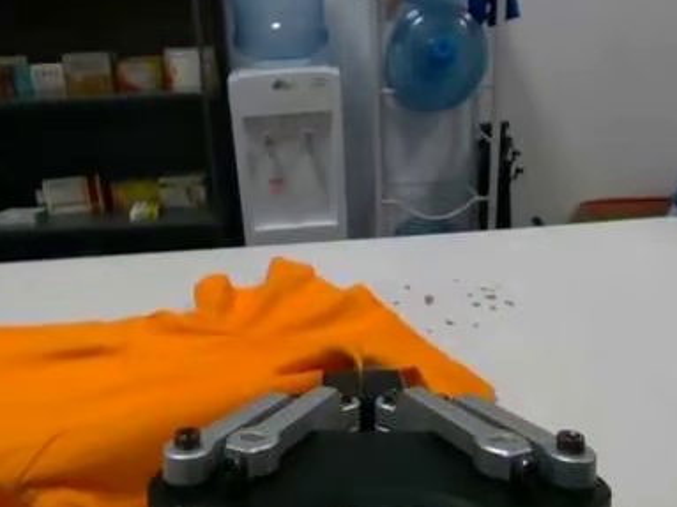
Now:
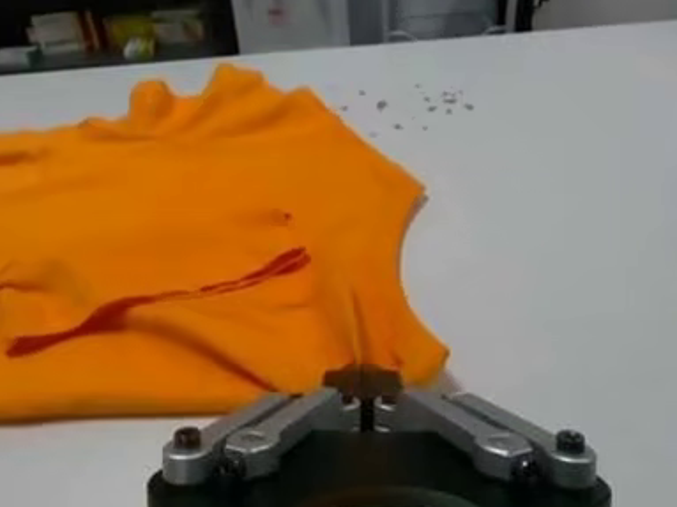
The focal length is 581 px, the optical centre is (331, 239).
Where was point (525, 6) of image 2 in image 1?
[504, 177]
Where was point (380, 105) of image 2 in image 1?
[428, 299]
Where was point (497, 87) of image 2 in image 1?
[529, 283]
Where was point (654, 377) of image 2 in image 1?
out of view
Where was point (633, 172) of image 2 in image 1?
[675, 372]
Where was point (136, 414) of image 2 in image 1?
out of view
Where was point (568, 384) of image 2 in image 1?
out of view
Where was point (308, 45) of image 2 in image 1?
[307, 211]
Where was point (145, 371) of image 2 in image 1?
out of view
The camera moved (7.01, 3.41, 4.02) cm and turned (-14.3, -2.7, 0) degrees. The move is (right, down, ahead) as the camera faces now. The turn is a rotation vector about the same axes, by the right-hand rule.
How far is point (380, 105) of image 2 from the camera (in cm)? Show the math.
Same point in image 1: (428, 299)
Lens distortion: small
With the camera's turn undone = (428, 299) rotated by (14.3, 2.7, 0) degrees = (457, 153)
Parallax in x = 457 − 380 = 77 px
Pixels from centre = 457 − 331 = 126 px
Depth = (focal length × move right − pixels from centre × move ahead) / parallax = (581 × 7.01 − 126 × 4.02) / 77 = (4072.81 − 506.52) / 77 = 3566.29 / 77 = 46.3 cm
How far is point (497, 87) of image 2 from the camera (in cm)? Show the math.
Same point in image 1: (529, 283)
Lens distortion: small
With the camera's turn undone = (529, 283) rotated by (14.3, 2.7, 0) degrees = (563, 136)
Parallax in x = 563 − 497 = 66 px
Pixels from centre = 563 − 331 = 232 px
Depth = (focal length × move right − pixels from centre × move ahead) / parallax = (581 × 7.01 − 232 × 4.02) / 66 = (4072.81 − 932.64) / 66 = 3140.17 / 66 = 47.6 cm
